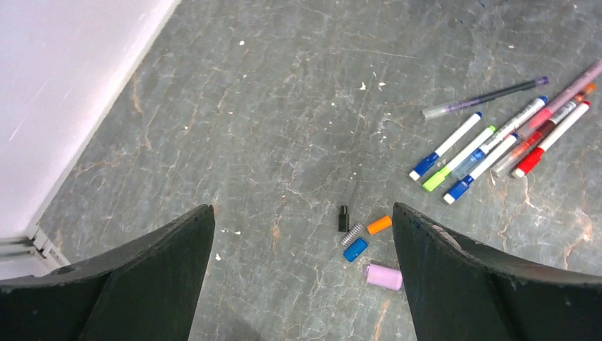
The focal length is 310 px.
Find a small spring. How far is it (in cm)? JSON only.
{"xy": [348, 238], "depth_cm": 38.9}
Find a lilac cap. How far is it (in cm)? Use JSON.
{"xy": [385, 277], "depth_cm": 36.4}
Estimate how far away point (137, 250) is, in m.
0.089
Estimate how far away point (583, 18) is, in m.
0.356
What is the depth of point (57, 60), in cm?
44.4
